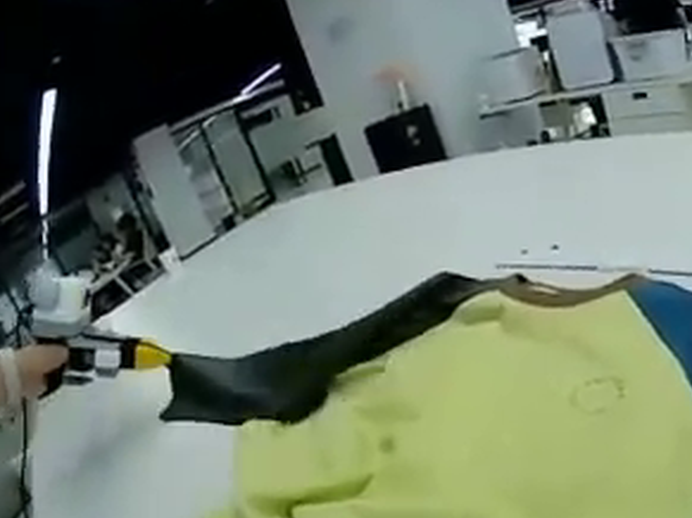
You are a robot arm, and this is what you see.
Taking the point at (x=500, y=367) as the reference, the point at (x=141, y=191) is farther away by 563.1 cm.
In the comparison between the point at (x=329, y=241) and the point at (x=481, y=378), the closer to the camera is the point at (x=481, y=378).
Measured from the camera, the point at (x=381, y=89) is 304.0 cm away.
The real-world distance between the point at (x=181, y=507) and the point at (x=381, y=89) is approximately 297.5 cm.
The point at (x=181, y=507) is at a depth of 36.5 cm.
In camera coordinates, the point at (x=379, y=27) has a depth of 285.8 cm.
